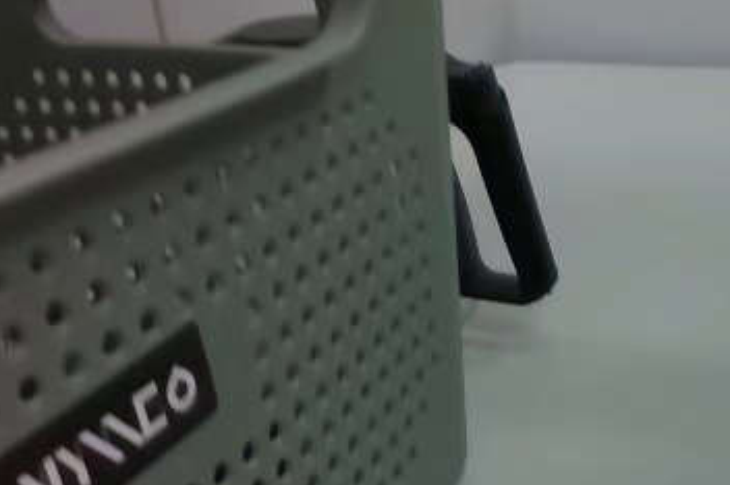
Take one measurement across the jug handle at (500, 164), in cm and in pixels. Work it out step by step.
Physical span ~ 8.9 cm
Edge pixels: (495, 70), (509, 304)
Span in pixels = sqrt((509 - 495)**2 + (304 - 70)**2) = 234 px
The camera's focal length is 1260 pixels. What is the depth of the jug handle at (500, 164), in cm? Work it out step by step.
Depth = focal length * physical span / span in pixels = 1260 * 8.9 / 234 = 47.9 cm
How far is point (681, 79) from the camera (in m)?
0.862
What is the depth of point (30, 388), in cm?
22.2
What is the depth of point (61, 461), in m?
0.231
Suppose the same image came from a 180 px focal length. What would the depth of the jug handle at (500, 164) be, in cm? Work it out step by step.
Depth = focal length * physical span / span in pixels = 180 * 8.9 / 234 = 6.8 cm
